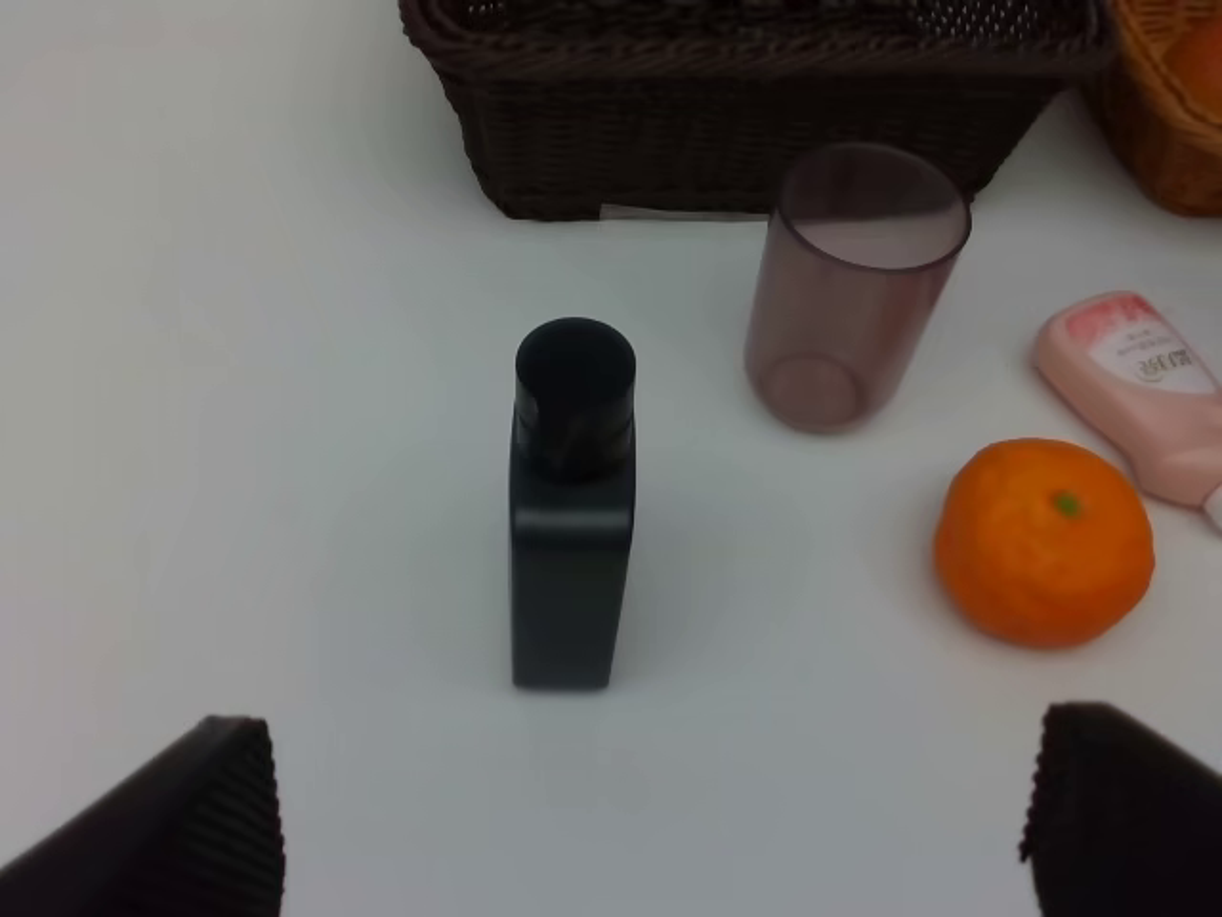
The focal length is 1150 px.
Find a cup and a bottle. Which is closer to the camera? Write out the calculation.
Cup: at (850, 287), depth ~ 38.8 cm
Bottle: at (569, 505), depth ~ 29.7 cm
Depths: 29.7 < 38.8
Closer to the camera: bottle
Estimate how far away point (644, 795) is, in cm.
37.7
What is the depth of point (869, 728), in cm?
39.7
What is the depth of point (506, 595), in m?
0.418
